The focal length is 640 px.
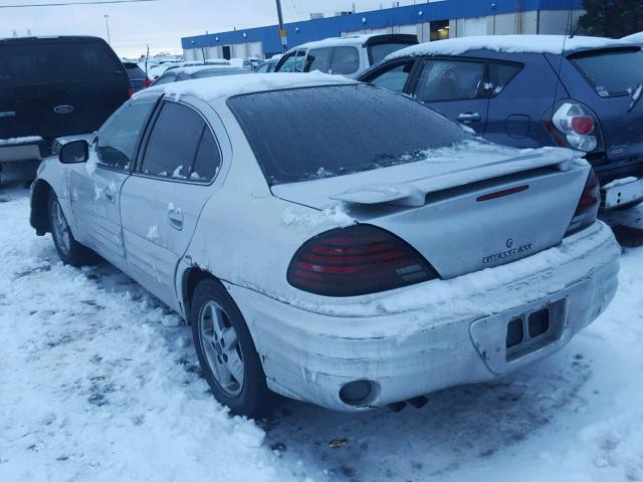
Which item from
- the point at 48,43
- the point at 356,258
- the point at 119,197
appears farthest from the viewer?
the point at 48,43

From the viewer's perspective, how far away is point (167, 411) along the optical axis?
314 centimetres

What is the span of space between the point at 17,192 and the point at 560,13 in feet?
87.3

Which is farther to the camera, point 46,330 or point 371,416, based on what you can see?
point 46,330

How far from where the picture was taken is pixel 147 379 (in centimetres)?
349

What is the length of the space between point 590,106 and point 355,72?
613cm

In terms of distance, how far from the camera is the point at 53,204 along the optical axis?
5.55 meters

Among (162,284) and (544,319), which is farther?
(162,284)

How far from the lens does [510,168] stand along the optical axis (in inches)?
106

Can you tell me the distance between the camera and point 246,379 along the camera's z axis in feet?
9.46

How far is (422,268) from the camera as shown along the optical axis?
2.45 m

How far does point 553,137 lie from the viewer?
4.82m

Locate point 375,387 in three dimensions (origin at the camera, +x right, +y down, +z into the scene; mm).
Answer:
(203, 551, 2396)

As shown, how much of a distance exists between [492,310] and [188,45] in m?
60.5

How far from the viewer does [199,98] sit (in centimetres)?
339

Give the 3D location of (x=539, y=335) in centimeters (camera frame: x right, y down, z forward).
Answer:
(93, 41, 272)

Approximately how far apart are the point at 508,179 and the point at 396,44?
8902mm

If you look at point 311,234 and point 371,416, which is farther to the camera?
point 371,416

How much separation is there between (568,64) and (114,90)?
20.3 ft

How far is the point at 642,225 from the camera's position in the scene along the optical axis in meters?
5.57

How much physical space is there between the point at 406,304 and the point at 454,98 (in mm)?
3782

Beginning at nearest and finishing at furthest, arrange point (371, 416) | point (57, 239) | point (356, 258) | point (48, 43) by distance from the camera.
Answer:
point (356, 258) < point (371, 416) < point (57, 239) < point (48, 43)

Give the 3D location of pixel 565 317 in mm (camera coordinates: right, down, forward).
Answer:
(1042, 329, 2717)
